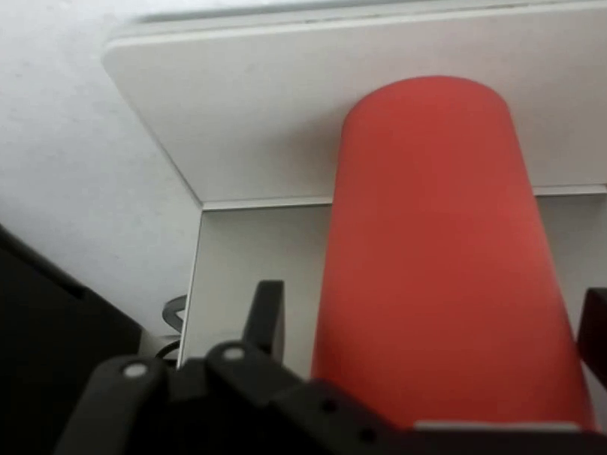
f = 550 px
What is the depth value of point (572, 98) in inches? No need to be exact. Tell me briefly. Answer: In camera coordinates, point (572, 98) has a depth of 7 inches.
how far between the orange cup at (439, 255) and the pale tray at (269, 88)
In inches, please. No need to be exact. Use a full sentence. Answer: The vector from the orange cup at (439, 255) to the pale tray at (269, 88) has a length of 3 inches.
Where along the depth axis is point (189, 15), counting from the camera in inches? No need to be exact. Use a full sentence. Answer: The estimated depth of point (189, 15) from the camera is 8 inches.
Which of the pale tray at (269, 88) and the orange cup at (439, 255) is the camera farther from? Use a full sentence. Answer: Between the pale tray at (269, 88) and the orange cup at (439, 255), the more distant from the lens is the pale tray.
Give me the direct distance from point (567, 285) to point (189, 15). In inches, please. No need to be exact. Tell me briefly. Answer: distance from point (567, 285) to point (189, 15) is roughly 7 inches
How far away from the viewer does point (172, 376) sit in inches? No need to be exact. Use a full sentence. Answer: Seen from the camera, point (172, 376) lies at a depth of 5 inches.
